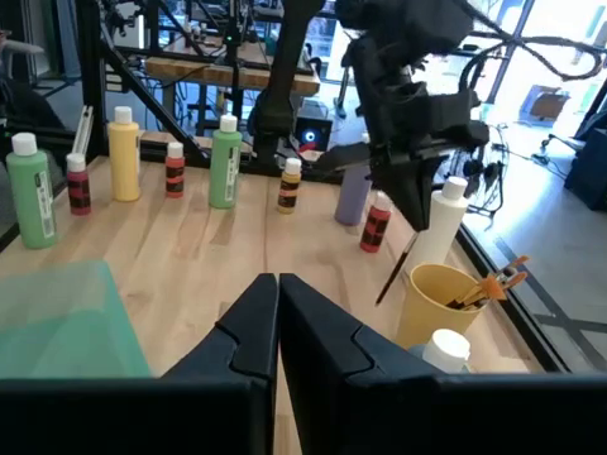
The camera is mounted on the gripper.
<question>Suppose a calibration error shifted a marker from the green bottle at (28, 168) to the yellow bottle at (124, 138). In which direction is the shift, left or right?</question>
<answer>Right</answer>
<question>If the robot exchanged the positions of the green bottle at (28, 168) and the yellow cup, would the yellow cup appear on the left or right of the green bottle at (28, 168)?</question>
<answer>Left</answer>
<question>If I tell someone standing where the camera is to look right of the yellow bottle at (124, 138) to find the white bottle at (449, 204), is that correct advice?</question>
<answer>Yes</answer>
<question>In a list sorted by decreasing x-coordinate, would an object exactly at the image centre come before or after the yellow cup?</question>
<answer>After</answer>
